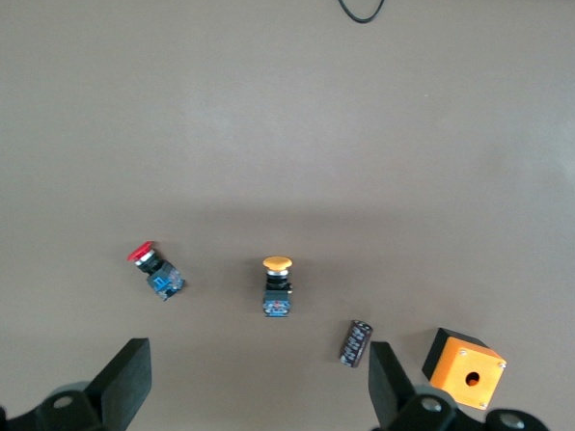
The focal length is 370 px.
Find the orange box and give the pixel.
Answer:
(467, 369)

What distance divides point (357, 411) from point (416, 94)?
47.6cm

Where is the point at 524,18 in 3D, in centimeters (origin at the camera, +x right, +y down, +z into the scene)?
(31.9, -26.5, 49.7)

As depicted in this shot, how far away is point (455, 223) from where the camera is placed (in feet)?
1.753

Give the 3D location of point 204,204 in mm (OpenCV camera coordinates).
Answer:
(-116, -15, 517)

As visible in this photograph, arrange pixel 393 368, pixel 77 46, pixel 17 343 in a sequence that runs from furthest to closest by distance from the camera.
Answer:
pixel 17 343, pixel 77 46, pixel 393 368

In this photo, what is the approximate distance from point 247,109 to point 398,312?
1.194 feet

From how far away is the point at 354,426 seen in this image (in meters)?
0.575

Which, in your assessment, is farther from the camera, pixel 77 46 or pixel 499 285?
pixel 499 285

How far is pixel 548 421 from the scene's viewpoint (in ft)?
1.926

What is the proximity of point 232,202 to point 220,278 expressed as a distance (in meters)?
0.110

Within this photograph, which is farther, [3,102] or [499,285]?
[499,285]

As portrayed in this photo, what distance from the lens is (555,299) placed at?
557 mm

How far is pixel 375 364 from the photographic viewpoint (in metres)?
0.137

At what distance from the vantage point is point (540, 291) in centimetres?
55.5

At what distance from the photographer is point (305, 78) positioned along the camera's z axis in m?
0.498

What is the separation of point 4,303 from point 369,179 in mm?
545

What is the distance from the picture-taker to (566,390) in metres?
0.580
